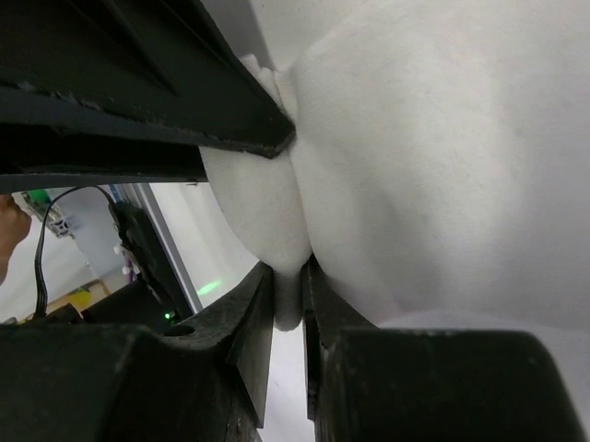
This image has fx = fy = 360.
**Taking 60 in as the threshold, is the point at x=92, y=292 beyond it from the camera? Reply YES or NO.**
NO.

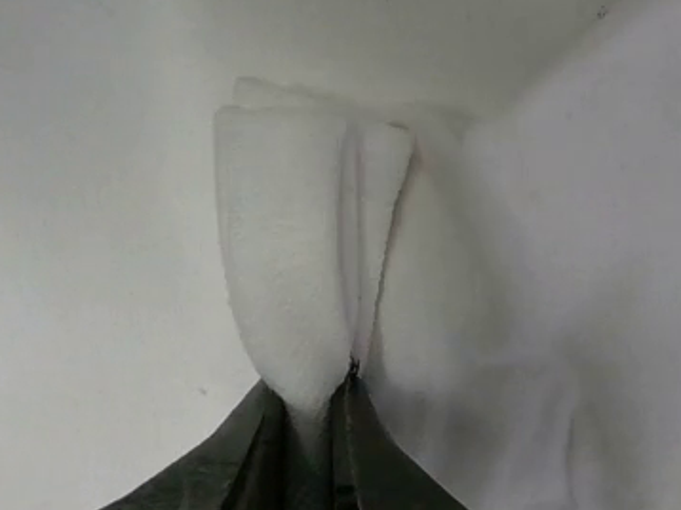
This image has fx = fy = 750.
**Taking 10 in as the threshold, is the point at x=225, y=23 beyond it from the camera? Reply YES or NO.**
NO.

